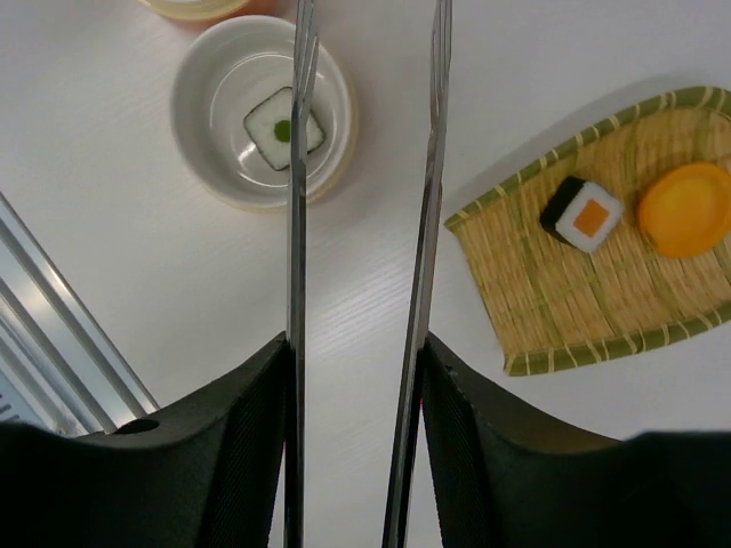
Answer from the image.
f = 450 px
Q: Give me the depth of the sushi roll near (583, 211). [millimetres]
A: The sushi roll near (583, 211) sits 293 mm from the camera.
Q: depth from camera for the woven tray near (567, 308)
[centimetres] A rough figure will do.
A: The woven tray near (567, 308) sits 33 cm from the camera.
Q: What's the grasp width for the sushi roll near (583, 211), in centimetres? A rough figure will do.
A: To grasp the sushi roll near (583, 211), the gripper must open about 4 cm.
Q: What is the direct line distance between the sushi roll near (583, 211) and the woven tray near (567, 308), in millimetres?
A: The estimated distance from the woven tray near (567, 308) to the sushi roll near (583, 211) is 74 mm.
